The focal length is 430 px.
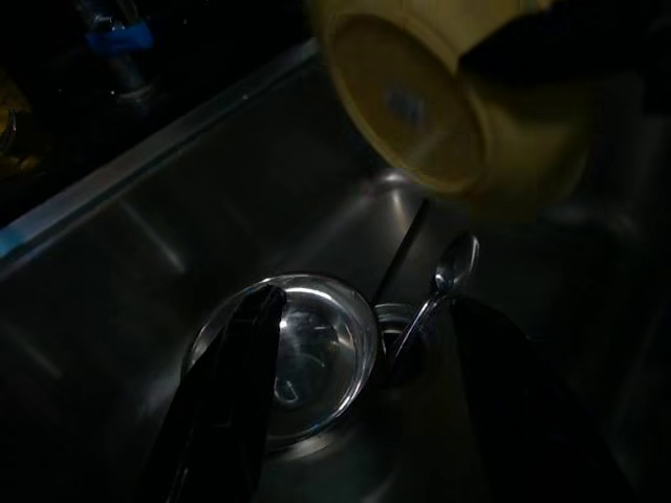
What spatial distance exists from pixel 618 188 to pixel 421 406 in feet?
0.94

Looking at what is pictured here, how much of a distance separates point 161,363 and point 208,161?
0.20 meters

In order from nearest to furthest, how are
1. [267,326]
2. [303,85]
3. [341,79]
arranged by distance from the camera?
[267,326], [341,79], [303,85]

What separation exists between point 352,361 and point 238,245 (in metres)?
0.17

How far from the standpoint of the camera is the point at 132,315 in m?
0.38

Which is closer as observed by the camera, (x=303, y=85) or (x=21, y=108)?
(x=21, y=108)

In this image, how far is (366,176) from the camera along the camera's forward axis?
54.0 cm

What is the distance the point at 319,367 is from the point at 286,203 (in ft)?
0.63

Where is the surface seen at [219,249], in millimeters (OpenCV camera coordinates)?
(-120, 1, 428)

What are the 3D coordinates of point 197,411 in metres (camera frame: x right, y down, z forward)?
(-0.023, 0.027, 0.070)

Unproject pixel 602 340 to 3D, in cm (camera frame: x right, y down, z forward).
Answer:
(22.7, 7.8, 35.5)

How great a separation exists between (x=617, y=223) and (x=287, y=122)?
1.165 ft

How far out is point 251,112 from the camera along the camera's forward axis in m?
0.42

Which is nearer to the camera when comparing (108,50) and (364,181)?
(108,50)

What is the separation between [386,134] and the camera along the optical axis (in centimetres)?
27.2

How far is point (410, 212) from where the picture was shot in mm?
526

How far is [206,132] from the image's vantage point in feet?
1.29

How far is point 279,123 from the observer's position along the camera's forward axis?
0.44m

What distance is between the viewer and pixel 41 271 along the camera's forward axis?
0.32m

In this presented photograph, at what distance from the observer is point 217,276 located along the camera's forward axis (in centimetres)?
43.4

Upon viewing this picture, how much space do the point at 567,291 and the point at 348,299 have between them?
0.694 feet

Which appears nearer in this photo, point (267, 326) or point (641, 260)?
point (267, 326)

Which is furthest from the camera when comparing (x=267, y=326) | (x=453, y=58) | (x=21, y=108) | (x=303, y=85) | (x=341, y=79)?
(x=303, y=85)
